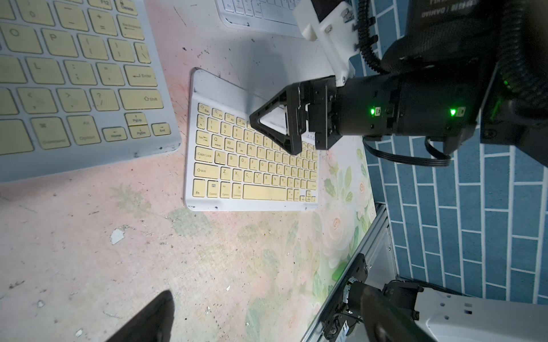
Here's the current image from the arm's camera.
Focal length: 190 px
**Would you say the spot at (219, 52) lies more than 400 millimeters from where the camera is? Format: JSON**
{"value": false}

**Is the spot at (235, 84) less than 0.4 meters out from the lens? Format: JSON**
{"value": true}

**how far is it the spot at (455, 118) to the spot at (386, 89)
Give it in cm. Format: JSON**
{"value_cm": 5.4}

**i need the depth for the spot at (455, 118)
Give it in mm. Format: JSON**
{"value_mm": 144}

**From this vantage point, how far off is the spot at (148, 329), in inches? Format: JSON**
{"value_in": 2.7}

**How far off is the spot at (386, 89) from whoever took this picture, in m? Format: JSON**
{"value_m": 0.168}

